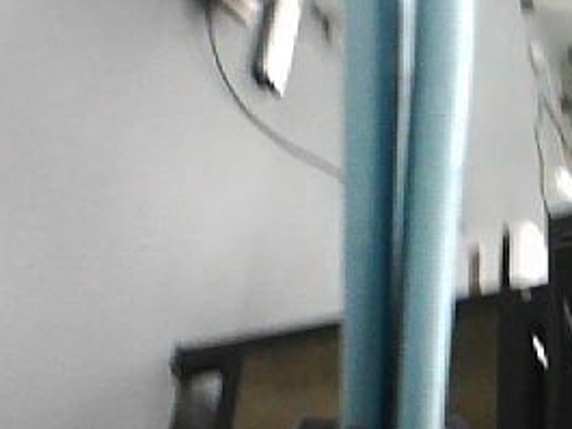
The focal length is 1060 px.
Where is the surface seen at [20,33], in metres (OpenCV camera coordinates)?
(-0.372, -0.256, 1.555)

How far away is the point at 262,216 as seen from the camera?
2.014 metres

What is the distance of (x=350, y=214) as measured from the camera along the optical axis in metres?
0.089

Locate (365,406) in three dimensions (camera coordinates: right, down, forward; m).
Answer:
(0.007, 0.017, 0.096)

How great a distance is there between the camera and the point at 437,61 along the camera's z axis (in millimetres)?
84

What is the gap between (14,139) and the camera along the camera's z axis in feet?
4.963

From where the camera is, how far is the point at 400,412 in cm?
9.4

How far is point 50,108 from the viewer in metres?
1.586

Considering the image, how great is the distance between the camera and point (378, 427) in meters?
0.095

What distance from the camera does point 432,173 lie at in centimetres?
8.6

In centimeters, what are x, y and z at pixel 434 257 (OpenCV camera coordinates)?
(1.2, 0.4, 8.8)

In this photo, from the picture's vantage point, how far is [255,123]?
2.057 metres
